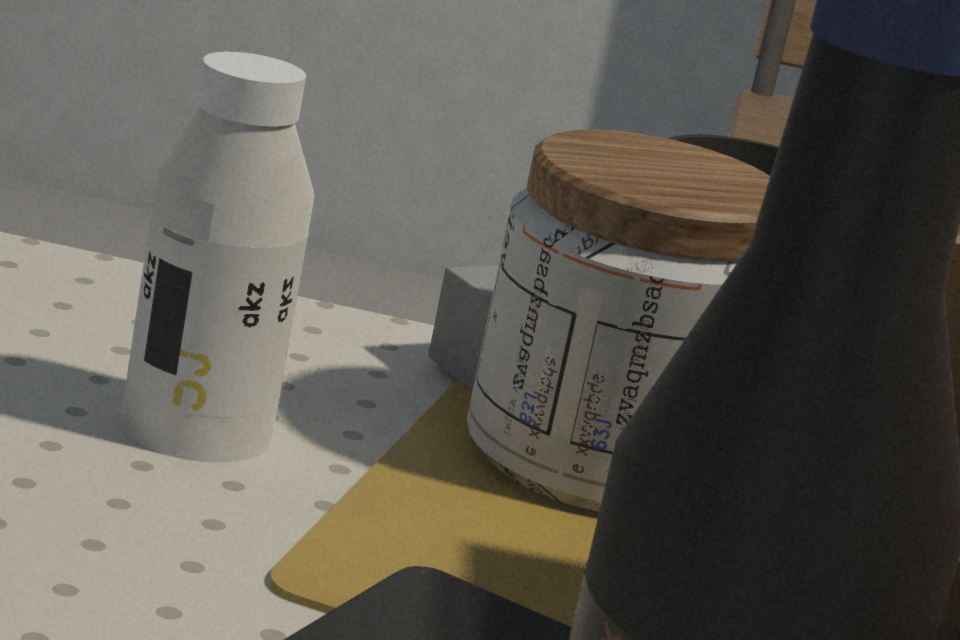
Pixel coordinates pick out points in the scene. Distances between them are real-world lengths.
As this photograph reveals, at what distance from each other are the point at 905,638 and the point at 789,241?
0.220 feet

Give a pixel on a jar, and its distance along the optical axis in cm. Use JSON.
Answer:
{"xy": [600, 296], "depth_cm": 65.2}

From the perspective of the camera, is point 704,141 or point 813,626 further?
point 704,141

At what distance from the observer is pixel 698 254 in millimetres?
650

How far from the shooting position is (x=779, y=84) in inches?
123.88

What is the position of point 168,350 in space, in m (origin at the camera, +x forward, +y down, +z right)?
(0.655, 0.009, -0.091)

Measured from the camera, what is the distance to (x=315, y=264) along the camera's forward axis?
3265 millimetres

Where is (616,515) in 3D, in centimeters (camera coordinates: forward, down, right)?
(36.5, 3.2, 2.2)

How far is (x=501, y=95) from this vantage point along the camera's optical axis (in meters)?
3.21

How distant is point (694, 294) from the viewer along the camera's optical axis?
2.134 feet

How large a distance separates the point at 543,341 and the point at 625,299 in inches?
1.20

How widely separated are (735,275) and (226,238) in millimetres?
303

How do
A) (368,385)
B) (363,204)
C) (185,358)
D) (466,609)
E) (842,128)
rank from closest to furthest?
1. (842,128)
2. (466,609)
3. (185,358)
4. (368,385)
5. (363,204)

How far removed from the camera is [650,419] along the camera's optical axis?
1.193 feet

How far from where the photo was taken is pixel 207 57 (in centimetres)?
64.6

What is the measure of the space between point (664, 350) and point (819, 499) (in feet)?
1.02

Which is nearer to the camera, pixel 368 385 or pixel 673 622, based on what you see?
pixel 673 622

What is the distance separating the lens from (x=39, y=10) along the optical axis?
3.28 meters
